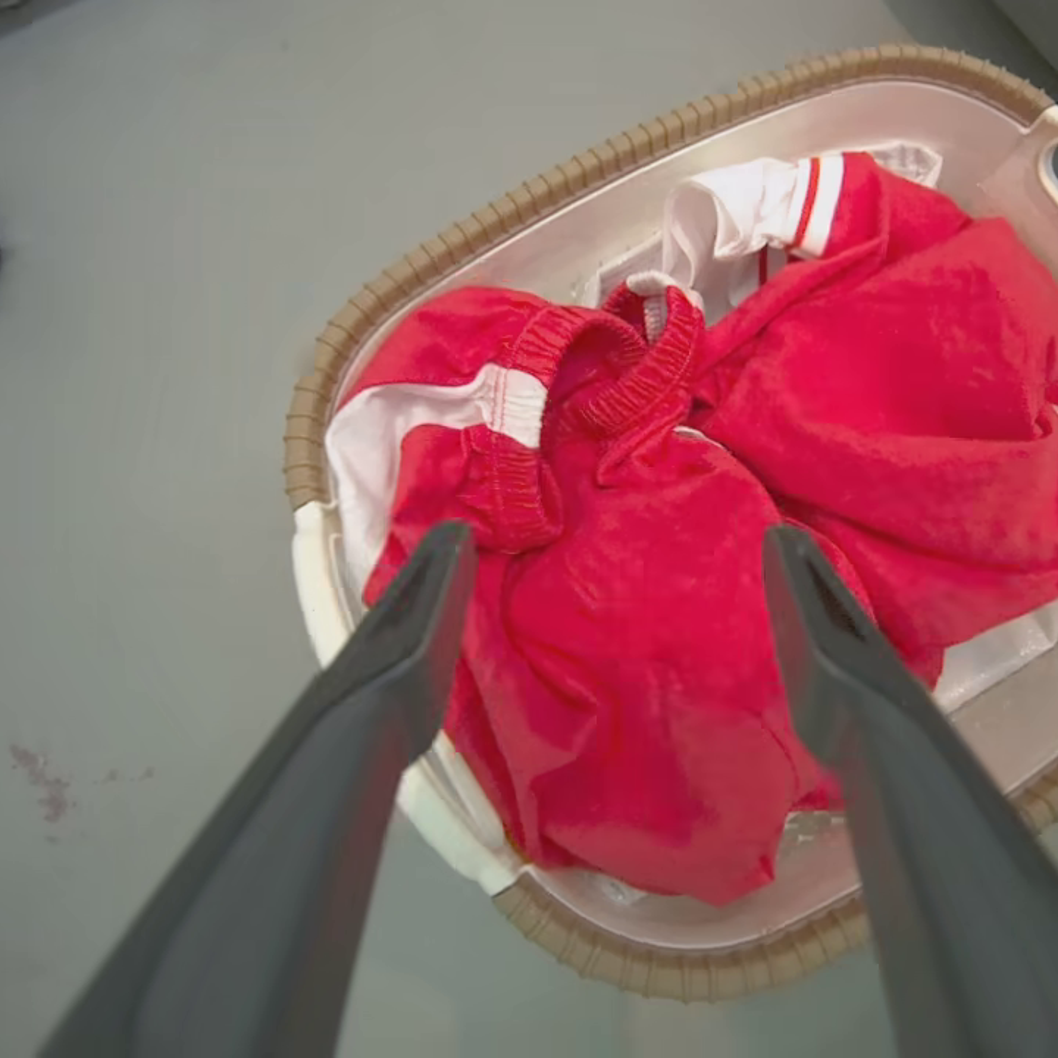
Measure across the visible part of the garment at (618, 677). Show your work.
Actual span: about 19.9 cm
Edges: (466, 291), (706, 899)
Span in the image = sqrt((706 - 466)^2 + (899 - 291)^2) = 654 px
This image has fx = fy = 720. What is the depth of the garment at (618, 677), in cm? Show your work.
Depth = focal length * actual span / span in the image = 720 * 19.9 / 654 = 21.9 cm
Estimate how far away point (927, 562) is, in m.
0.23
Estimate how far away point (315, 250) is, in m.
0.40
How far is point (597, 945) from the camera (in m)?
0.18
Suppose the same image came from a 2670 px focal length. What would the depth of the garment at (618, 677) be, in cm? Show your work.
Depth = focal length * actual span / span in the image = 2670 * 19.9 / 654 = 81.2 cm
